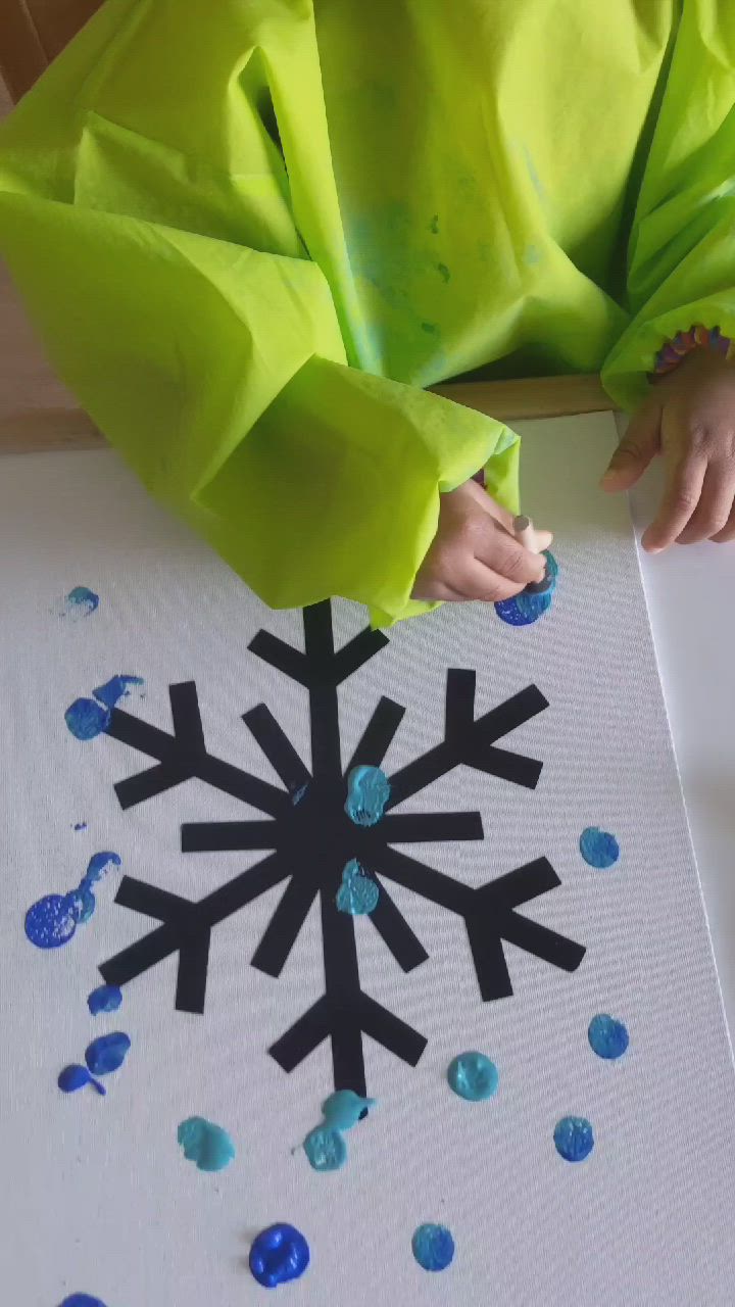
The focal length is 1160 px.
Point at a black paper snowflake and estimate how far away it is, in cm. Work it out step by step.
Location: (331, 845)
Edge pixels: (107, 732), (582, 948)
Size in pixels = sqrt((582 - 107)^2 + (948 - 732)^2) = 522 px
True size: about 24.0 cm
Depth = focal length * true size / size in pixels = 1160 * 24.0 / 522 = 53.3 cm
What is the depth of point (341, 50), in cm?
55.4
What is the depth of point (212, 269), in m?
0.511
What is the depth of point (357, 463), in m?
0.522
